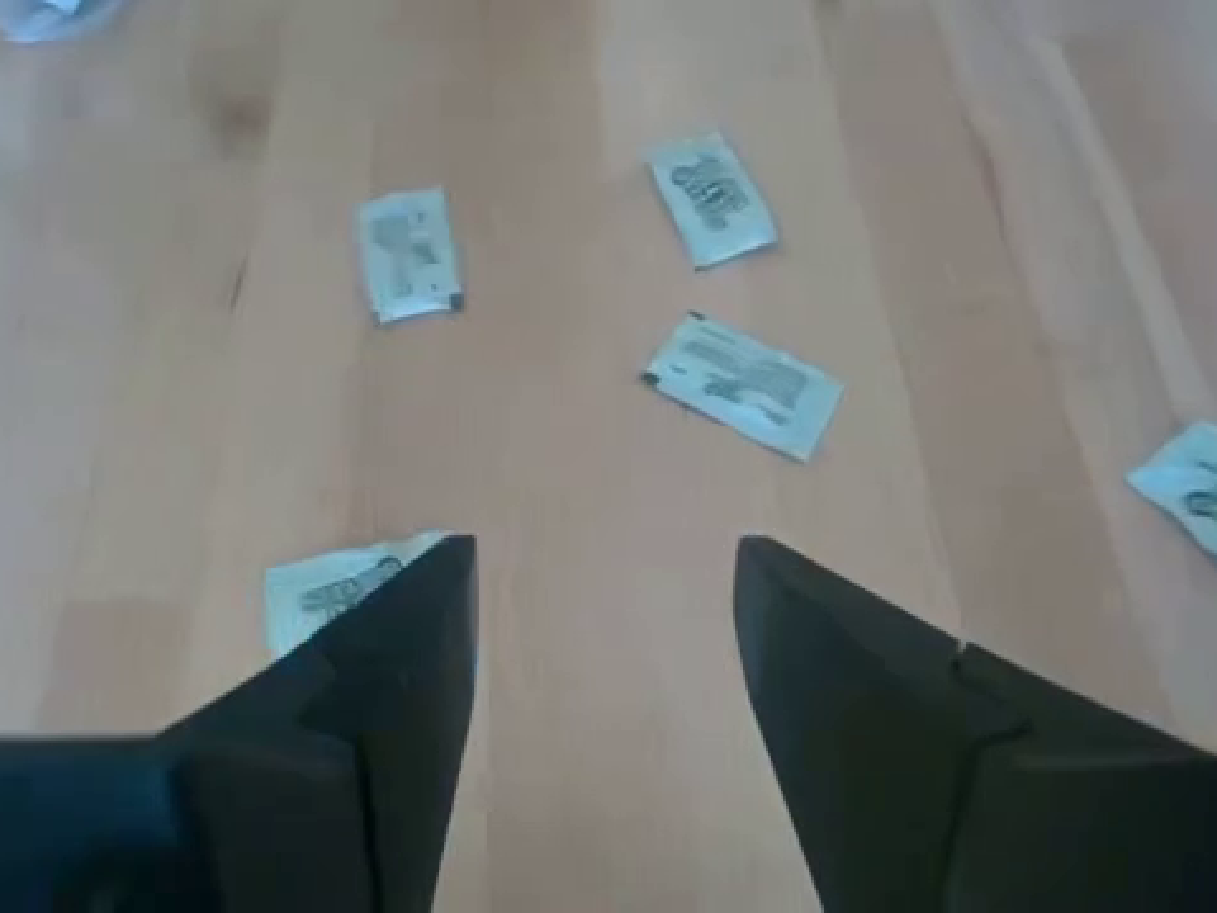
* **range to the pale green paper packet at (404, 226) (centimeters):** 32.5
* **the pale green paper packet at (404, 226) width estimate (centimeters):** 3.7
